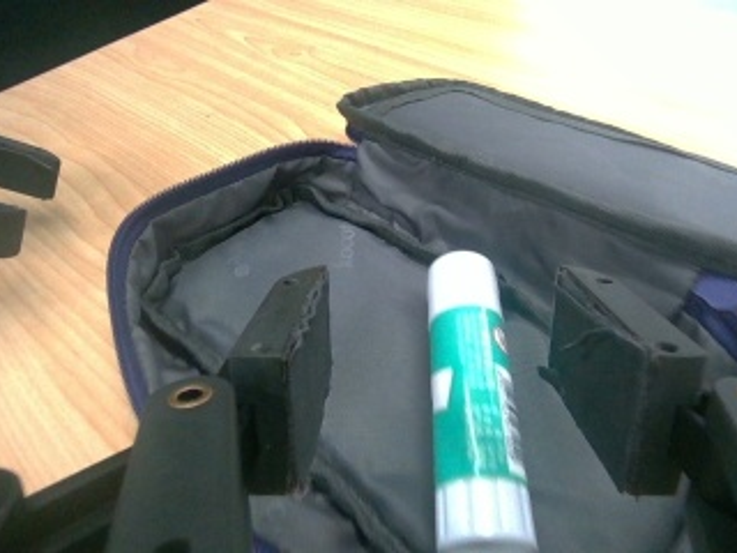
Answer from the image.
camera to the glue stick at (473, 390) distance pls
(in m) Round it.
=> That's 0.14 m.
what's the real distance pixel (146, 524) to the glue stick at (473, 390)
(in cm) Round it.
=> Somewhere around 11 cm.
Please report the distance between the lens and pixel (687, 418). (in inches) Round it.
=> 3 in from the camera.
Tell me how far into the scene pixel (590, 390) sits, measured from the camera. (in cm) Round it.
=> About 8 cm from the camera.
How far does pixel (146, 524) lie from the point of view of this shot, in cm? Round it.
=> About 5 cm.
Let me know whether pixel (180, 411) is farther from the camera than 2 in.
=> yes
